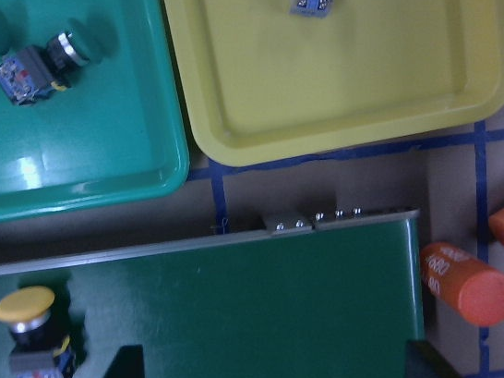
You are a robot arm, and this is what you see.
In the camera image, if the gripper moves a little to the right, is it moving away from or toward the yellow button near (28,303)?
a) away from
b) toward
a
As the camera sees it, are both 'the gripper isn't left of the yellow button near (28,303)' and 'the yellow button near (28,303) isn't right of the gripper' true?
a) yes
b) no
a
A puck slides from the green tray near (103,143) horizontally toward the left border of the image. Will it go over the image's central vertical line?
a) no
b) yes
a
